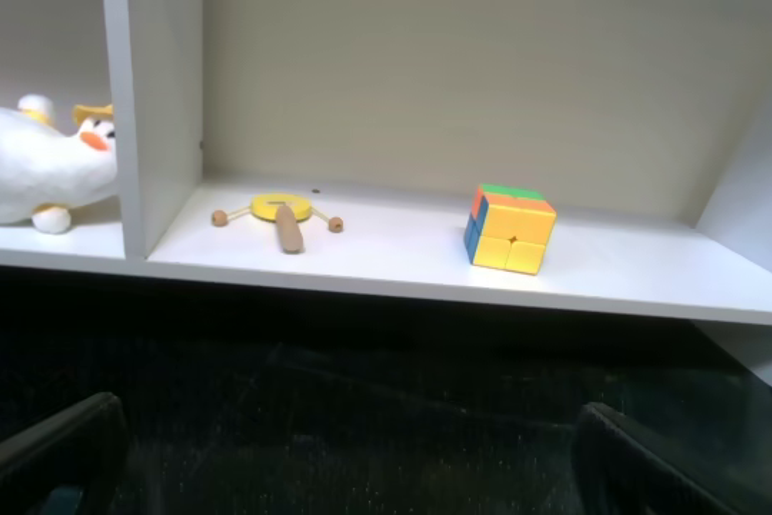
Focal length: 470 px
Q: Robot self-check: advance 20 inches in gripper direction; still short of the cube at [512, 215]? Answer yes or no.
A: no
Q: Left of the end effector or right of it, where's the cube at [512, 215]?
A: right
